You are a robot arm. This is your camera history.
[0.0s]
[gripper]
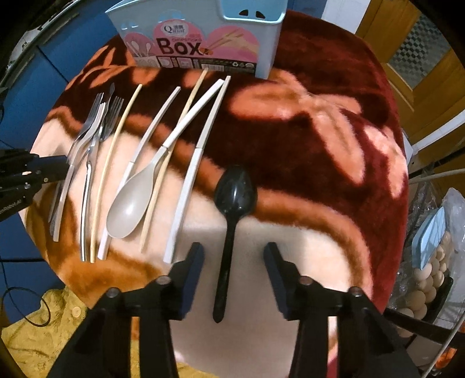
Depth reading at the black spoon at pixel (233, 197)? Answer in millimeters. 118
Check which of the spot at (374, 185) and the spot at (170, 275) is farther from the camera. spot at (374, 185)
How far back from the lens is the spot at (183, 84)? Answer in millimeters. 151
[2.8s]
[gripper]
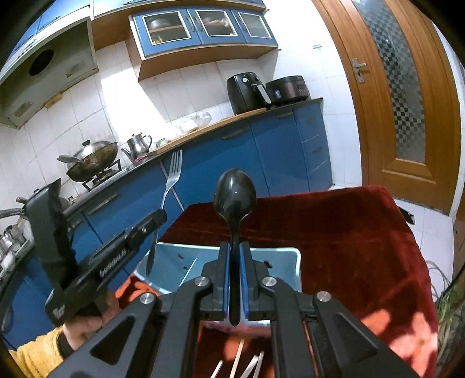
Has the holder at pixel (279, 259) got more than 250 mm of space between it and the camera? Nope
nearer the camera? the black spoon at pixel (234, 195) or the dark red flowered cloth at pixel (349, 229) black spoon
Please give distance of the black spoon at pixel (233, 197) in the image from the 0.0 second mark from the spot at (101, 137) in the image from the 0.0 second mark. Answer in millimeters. 156
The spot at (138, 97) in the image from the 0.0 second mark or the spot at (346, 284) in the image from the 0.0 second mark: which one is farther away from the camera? spot at (138, 97) in the image from the 0.0 second mark
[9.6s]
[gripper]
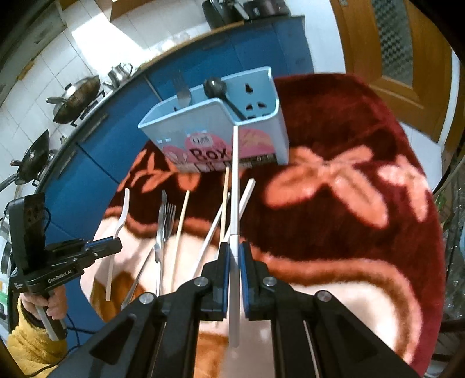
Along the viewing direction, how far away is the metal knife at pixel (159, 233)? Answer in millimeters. 228
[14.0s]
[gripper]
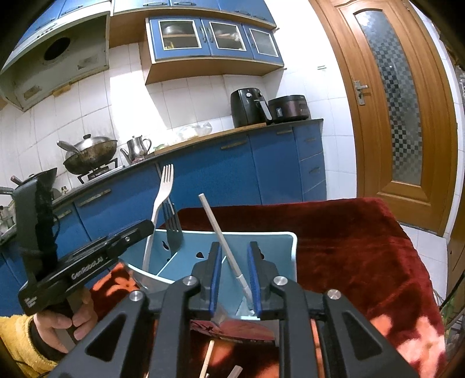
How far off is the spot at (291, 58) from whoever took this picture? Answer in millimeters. 1079
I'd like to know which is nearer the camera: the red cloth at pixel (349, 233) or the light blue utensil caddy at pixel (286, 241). light blue utensil caddy
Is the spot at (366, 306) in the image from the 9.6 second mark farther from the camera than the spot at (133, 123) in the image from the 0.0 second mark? Nope
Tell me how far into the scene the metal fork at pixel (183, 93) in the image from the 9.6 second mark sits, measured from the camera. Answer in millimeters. 212
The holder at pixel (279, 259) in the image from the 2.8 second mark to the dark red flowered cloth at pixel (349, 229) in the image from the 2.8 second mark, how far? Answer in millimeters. 186
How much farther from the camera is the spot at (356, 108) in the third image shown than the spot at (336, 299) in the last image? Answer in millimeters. 149
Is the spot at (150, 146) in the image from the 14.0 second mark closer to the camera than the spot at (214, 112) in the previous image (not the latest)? Nope
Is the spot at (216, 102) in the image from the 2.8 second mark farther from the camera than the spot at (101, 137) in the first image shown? Yep
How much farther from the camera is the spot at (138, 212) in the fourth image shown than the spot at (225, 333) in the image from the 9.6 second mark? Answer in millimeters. 500
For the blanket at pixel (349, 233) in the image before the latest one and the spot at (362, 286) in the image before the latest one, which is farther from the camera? blanket at pixel (349, 233) in the image before the latest one
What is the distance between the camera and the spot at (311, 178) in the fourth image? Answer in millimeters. 1250
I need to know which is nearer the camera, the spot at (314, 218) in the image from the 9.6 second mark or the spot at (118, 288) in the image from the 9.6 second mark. spot at (314, 218) in the image from the 9.6 second mark
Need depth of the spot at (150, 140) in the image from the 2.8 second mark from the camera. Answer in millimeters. 927
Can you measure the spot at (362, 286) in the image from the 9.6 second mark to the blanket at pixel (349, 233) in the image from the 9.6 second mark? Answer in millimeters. 51
